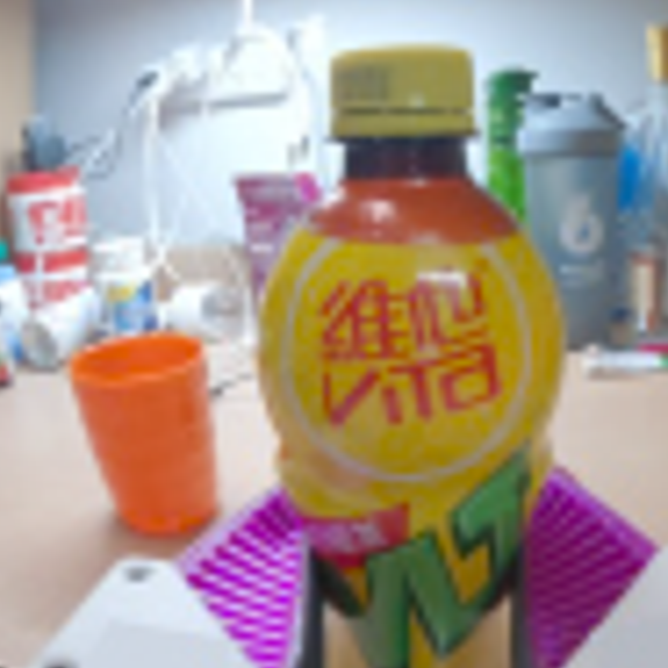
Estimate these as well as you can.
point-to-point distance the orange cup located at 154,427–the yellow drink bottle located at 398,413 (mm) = 226
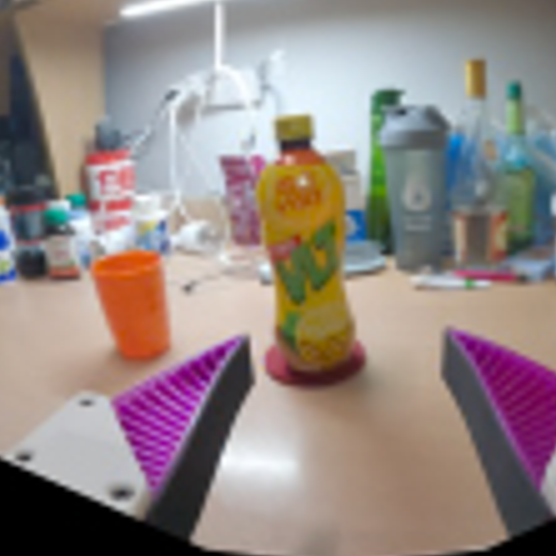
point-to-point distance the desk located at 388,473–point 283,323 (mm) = 146
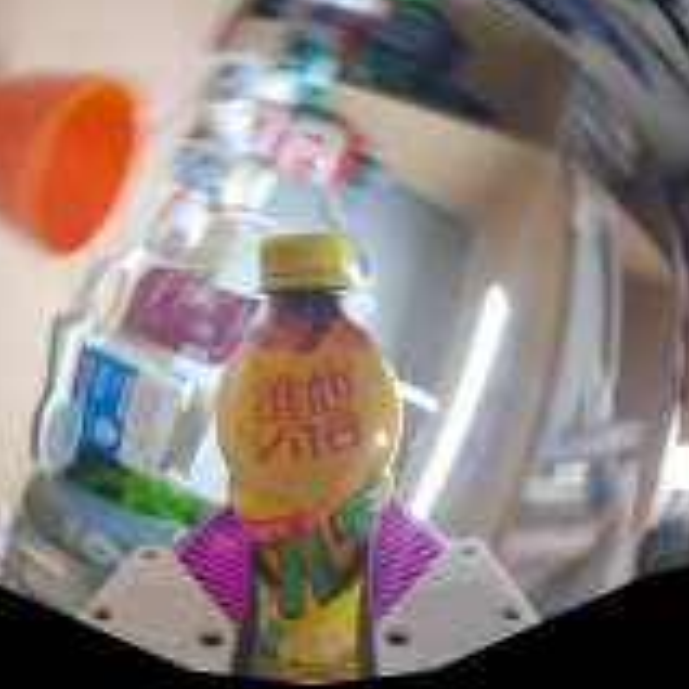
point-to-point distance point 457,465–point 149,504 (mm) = 365
